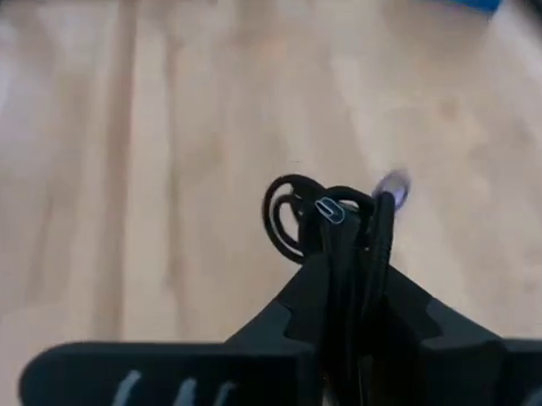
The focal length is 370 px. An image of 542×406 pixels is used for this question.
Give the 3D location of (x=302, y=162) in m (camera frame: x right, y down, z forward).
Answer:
(0.031, -0.040, 0.364)

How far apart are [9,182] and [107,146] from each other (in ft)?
0.309

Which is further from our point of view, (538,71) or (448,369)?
(538,71)

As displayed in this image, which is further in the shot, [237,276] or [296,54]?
[296,54]

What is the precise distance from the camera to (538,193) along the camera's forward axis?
331 millimetres

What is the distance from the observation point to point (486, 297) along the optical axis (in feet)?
0.935

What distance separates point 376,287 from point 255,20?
481 mm

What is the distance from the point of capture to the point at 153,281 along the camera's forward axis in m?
0.310

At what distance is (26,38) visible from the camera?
0.485m

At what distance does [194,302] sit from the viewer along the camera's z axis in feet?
0.979

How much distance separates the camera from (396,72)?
423 millimetres

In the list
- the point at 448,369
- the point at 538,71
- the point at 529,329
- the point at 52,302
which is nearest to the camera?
the point at 448,369

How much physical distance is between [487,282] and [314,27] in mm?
367

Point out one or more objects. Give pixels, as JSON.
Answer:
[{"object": "black cable", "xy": [305, 209]}]

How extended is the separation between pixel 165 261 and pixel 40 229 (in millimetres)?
121

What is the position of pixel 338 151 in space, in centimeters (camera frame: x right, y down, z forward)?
(6.8, -5.2, 36.8)

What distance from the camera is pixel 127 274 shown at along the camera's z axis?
315mm

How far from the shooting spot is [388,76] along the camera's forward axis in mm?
420
